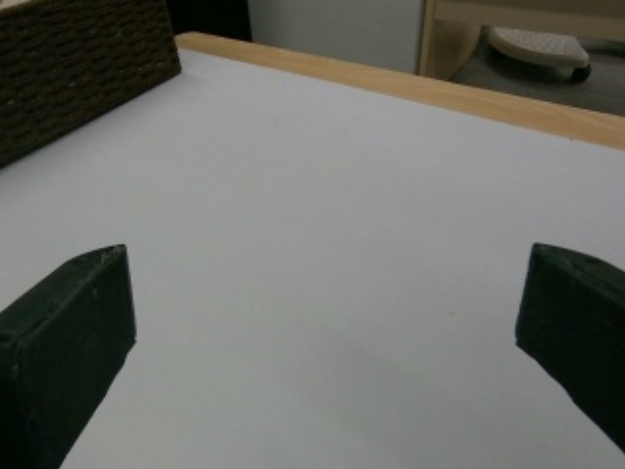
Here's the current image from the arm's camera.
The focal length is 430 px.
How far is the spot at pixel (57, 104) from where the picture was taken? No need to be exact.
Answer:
Approx. 418 millimetres.
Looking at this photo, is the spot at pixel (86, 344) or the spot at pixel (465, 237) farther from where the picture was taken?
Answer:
The spot at pixel (465, 237).
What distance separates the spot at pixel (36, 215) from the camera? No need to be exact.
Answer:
Approx. 345 millimetres.
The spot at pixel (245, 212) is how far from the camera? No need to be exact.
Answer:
Approx. 331 millimetres.
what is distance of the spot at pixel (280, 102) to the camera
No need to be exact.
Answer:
Approx. 456 millimetres.
